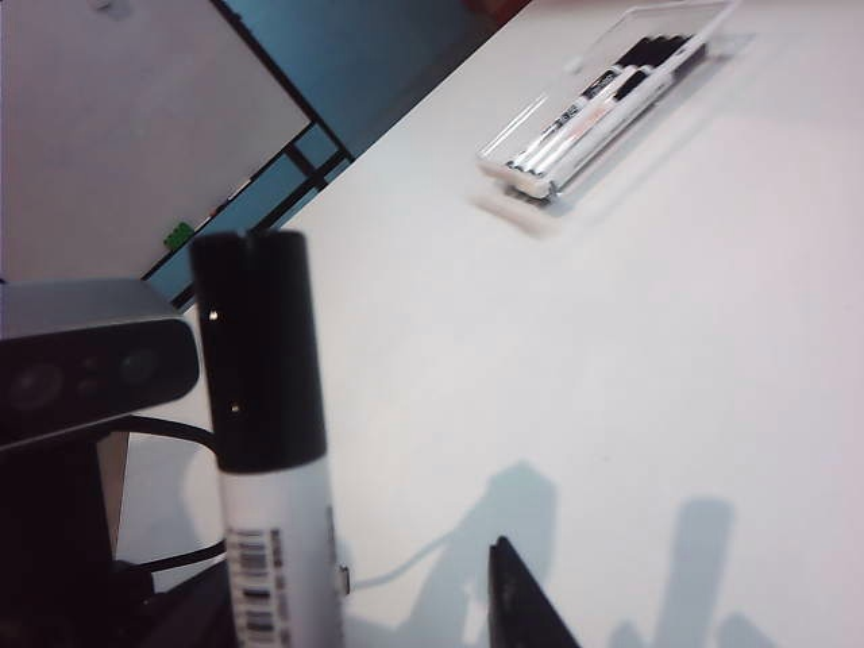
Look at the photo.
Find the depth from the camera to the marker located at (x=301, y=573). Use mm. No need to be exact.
72
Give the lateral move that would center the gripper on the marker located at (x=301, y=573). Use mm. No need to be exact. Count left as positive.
7
